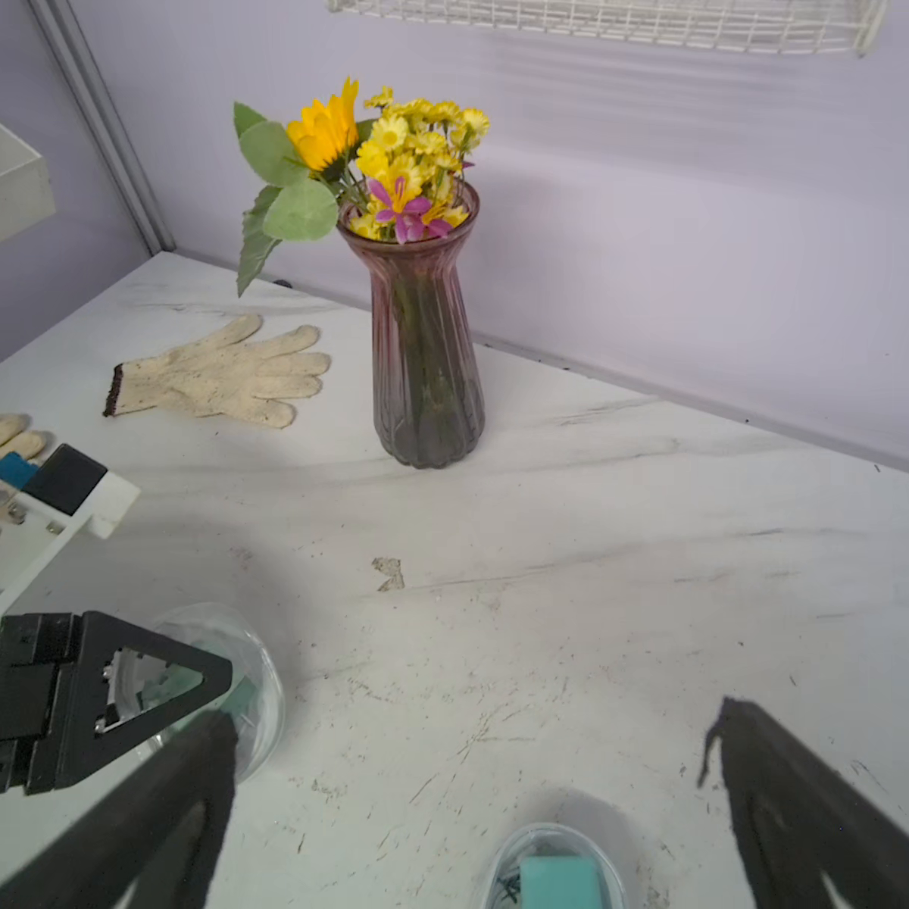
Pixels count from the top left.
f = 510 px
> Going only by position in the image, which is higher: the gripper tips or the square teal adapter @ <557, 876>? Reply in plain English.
The gripper tips are higher in the image.
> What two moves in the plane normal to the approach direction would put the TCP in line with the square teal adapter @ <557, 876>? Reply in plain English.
0.044 meters right and 0.218 meters down in the gripper's own frame.
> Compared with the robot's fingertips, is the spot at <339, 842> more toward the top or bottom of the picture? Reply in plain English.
The spot at <339, 842> is nearer the bottom of the picture than the robot's fingertips.
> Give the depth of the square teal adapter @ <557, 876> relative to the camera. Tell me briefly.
Close to 0.265 meters.
